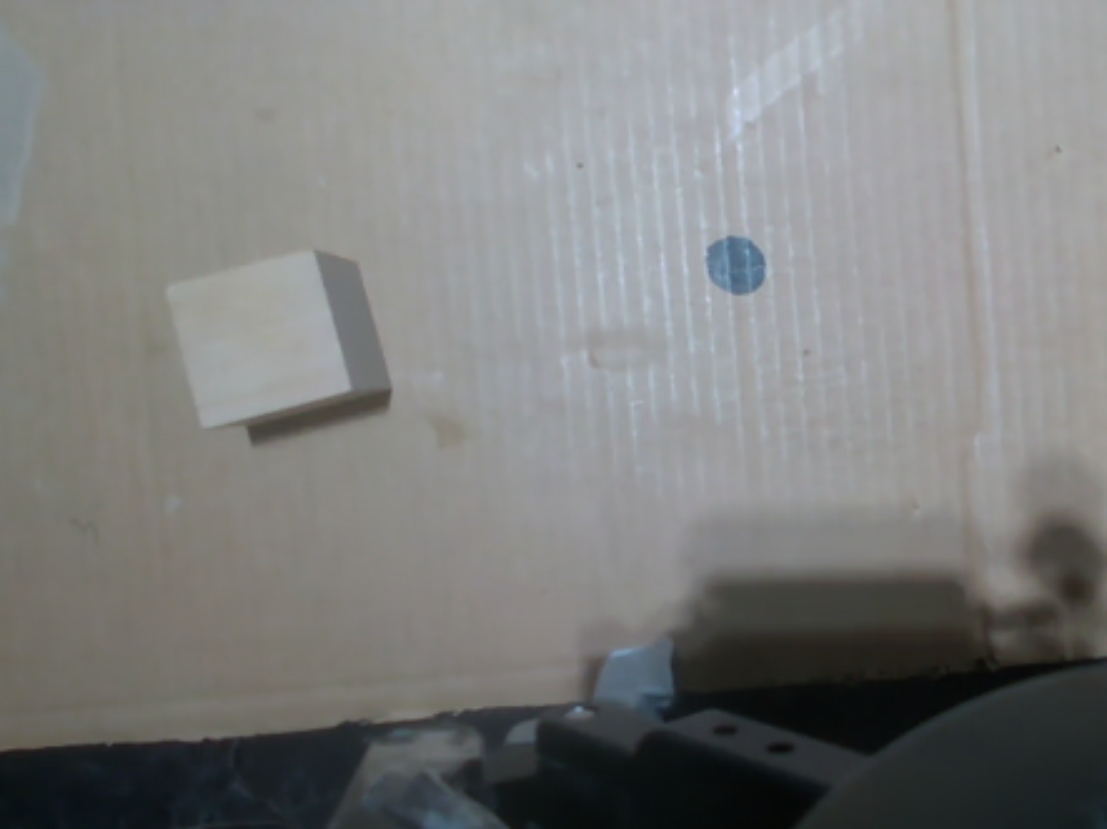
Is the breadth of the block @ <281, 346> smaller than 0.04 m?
Nope
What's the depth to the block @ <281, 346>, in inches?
Its depth is about 14.5 in.
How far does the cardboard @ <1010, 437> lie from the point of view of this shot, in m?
The camera is 0.417 m from the cardboard @ <1010, 437>.
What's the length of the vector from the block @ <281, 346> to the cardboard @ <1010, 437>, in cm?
They're about 25.7 cm apart.
